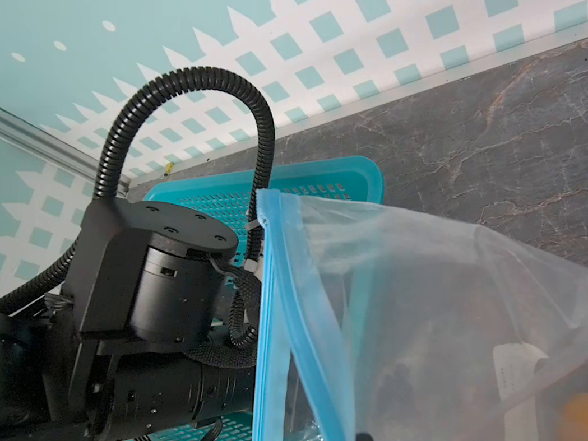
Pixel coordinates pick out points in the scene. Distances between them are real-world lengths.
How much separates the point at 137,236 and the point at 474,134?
32.7cm

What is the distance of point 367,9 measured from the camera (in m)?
0.42

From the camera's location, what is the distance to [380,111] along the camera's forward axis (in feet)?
1.52

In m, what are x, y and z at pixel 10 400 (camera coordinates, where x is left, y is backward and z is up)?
(0.120, -0.179, -0.074)

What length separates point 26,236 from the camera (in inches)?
29.64

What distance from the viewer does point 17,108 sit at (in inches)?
28.72

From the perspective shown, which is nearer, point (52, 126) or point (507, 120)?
point (507, 120)

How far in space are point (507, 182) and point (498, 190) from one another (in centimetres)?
1.1

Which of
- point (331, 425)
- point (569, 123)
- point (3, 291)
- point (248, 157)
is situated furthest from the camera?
point (3, 291)

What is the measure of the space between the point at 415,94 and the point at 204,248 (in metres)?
0.34

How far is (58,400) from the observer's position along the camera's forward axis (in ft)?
0.63

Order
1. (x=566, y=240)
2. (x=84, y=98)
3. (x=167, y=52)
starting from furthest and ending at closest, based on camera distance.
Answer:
(x=84, y=98)
(x=167, y=52)
(x=566, y=240)

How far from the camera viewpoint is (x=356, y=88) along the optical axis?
1.685ft

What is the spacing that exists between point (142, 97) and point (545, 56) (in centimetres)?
37.5

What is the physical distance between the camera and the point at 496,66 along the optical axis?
1.303ft

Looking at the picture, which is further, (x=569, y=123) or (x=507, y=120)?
(x=507, y=120)

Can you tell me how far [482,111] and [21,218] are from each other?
77.8cm

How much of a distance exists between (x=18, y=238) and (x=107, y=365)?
0.67 metres

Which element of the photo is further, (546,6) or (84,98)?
(84,98)

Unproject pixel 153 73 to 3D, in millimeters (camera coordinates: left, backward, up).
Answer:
(191, -582, 191)

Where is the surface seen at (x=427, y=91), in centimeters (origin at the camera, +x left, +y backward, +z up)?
(-15.8, -43.1, 14.1)

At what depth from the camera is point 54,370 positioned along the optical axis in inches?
7.74

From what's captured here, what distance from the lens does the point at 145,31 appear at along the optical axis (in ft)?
1.71
